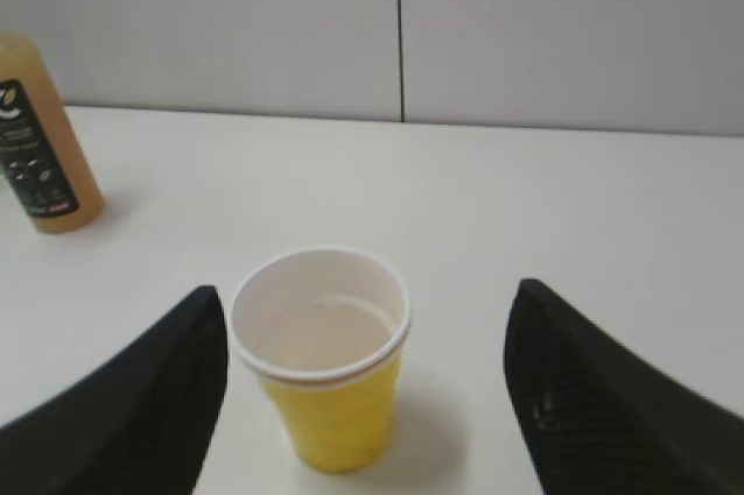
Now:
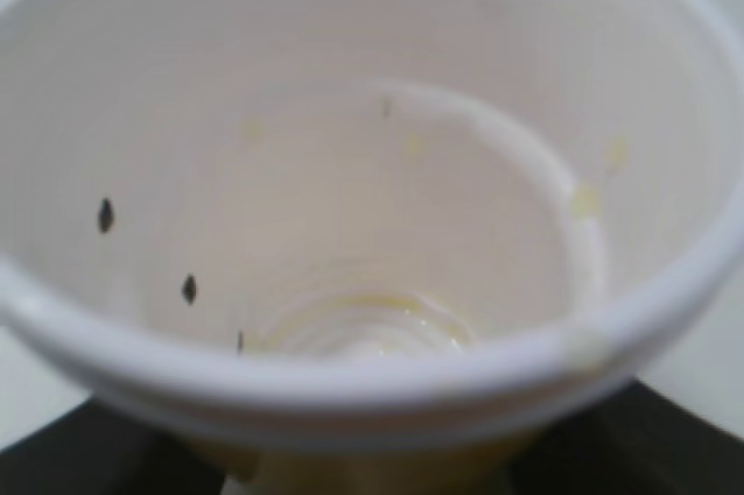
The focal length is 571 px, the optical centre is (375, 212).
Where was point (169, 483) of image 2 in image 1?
on the gripper
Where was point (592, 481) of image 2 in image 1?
on the gripper
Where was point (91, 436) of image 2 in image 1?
on the gripper
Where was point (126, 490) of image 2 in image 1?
on the gripper
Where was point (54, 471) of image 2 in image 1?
on the gripper
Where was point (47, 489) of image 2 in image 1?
on the gripper
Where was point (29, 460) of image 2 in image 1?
on the gripper
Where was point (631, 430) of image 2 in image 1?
on the gripper
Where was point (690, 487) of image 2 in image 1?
on the gripper
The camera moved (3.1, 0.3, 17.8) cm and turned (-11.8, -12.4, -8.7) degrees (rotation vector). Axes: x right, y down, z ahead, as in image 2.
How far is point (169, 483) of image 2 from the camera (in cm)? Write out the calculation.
Match in image 1: it moves with the camera, so can't triangulate
Depth by eye ~ 8.5 cm
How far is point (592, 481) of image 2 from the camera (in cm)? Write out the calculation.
Match in image 1: it moves with the camera, so can't triangulate
Depth by eye ~ 8.2 cm
